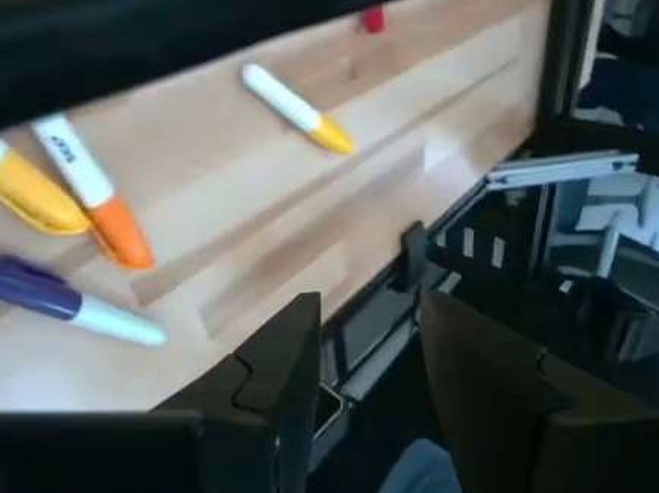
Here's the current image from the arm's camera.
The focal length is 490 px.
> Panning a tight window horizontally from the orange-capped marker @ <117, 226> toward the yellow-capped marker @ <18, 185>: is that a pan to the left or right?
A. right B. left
B.
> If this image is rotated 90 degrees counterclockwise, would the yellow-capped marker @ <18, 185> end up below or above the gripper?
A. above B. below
B.
